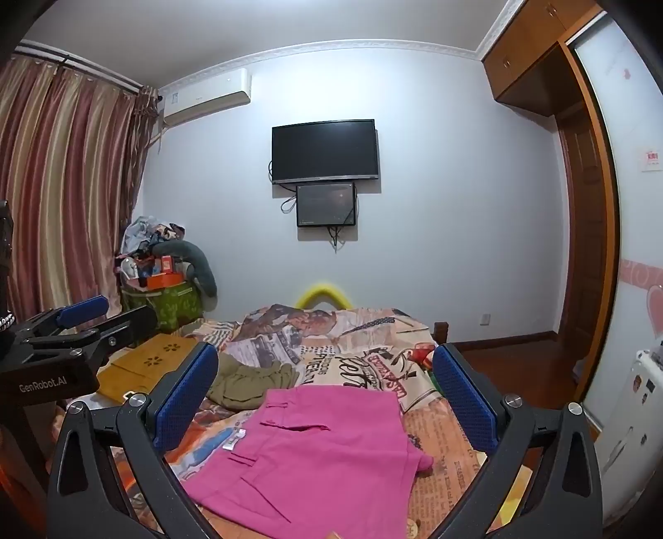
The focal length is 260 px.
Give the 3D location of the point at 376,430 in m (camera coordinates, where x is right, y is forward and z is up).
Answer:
(0.104, 0.426, -0.305)

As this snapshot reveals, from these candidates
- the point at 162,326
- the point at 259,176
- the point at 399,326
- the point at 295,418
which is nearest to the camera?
the point at 295,418

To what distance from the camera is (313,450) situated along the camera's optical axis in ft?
1.067

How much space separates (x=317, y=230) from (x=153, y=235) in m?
1.298

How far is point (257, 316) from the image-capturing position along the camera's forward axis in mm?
1061

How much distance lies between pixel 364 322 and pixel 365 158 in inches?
44.94

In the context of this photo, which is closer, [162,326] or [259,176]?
[162,326]

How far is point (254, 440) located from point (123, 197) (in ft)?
7.451

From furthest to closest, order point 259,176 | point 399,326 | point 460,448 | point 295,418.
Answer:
point 259,176 > point 399,326 > point 295,418 > point 460,448

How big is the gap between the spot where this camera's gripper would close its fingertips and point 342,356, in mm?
685

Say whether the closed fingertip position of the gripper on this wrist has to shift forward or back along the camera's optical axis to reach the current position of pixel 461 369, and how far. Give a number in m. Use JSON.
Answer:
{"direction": "back", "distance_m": 0.037}

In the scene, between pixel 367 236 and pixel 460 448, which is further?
pixel 367 236

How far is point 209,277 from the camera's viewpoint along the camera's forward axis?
1.816 meters

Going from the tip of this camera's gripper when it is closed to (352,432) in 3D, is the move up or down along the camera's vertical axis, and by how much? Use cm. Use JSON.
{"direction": "down", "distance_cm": 25.0}

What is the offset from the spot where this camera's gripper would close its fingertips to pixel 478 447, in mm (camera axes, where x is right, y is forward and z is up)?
(57, -63, -28)

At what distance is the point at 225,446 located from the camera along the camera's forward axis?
1.063ft

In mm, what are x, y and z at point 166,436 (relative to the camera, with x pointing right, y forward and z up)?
(-55, 64, -57)

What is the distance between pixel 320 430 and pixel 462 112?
83.43 inches

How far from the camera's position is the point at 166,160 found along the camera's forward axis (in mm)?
1827

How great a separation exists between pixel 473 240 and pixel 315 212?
3.754 ft

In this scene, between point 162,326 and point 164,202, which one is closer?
point 162,326

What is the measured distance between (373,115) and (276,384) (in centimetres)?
176.8

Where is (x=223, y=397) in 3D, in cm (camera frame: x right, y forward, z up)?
(-26.2, 58.2, -32.2)

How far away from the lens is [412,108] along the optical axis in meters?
1.502

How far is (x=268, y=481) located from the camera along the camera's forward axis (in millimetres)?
254

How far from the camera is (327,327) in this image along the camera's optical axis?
0.979m

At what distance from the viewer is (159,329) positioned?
5.044 feet
